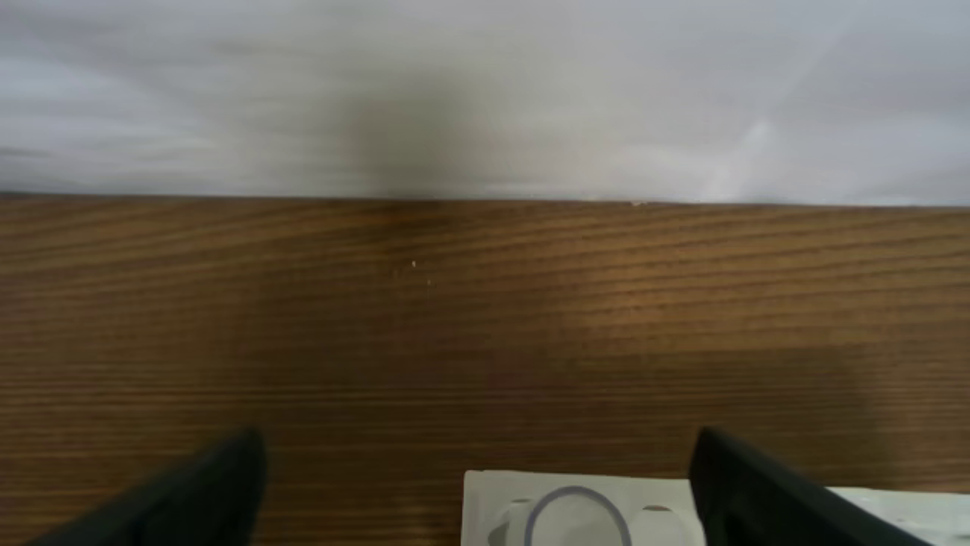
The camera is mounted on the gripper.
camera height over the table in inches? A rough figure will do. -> 9
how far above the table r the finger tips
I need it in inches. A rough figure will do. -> 4
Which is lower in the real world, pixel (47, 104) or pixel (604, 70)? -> pixel (47, 104)
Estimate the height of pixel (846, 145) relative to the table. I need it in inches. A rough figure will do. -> 2
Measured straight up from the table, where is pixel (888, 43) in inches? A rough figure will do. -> 4
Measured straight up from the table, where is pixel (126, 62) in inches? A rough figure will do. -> 3
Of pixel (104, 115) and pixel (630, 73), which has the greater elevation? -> pixel (630, 73)
